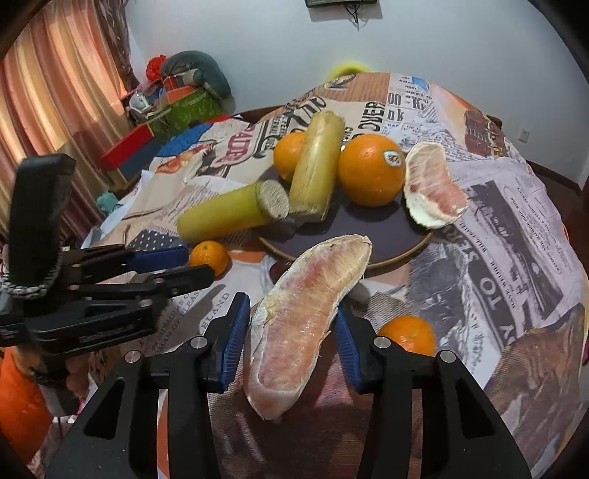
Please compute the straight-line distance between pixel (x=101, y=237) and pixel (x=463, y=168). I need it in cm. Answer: 103.4
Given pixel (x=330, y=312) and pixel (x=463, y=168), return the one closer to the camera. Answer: pixel (x=330, y=312)
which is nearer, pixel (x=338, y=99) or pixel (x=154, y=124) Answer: pixel (x=338, y=99)
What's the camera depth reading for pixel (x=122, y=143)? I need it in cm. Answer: 76.9
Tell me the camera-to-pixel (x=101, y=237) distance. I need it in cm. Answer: 65.5
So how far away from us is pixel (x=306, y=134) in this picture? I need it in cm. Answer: 19.8
